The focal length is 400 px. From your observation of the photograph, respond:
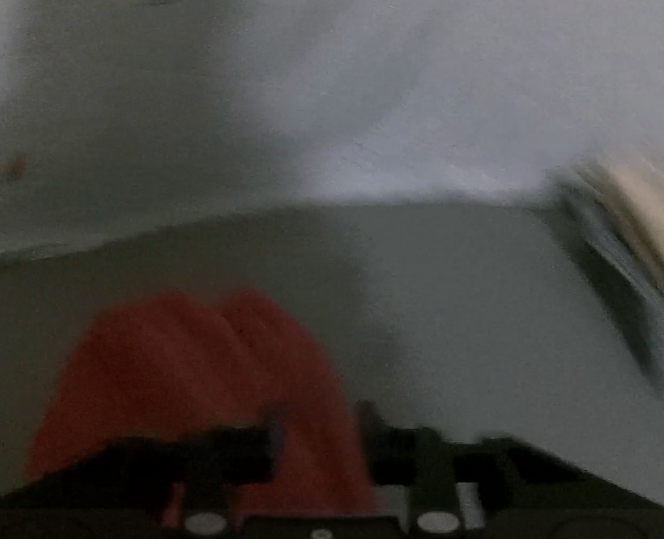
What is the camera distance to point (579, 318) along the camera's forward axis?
0.943ft

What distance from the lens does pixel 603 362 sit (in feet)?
0.816

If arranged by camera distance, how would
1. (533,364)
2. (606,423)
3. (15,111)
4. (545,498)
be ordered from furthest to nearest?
(15,111) → (533,364) → (606,423) → (545,498)

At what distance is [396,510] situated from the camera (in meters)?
0.173

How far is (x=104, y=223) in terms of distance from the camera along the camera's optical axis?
43.5cm

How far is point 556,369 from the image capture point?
250 millimetres

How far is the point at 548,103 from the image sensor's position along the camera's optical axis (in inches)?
14.39

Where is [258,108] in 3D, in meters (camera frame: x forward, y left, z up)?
(0.378, 0.074, 0.166)

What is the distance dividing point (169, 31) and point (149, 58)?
0.035 metres

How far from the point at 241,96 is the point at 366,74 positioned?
0.414ft

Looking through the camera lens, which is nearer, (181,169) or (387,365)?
(387,365)

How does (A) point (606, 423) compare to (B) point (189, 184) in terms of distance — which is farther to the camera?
(B) point (189, 184)

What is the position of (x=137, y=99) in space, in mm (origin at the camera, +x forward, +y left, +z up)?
(350, 198, 182)

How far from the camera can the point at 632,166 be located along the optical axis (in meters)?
0.290

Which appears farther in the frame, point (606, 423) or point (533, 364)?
point (533, 364)

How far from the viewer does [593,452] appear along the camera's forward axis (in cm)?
19.4

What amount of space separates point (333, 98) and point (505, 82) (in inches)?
7.20

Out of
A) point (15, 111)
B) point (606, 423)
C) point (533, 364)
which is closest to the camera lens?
point (606, 423)

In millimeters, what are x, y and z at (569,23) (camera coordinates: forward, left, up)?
(305, -248, 269)

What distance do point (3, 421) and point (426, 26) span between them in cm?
53.1

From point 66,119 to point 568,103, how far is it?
553mm

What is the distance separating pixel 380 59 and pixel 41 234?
463 millimetres

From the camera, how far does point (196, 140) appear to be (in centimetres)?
39.2
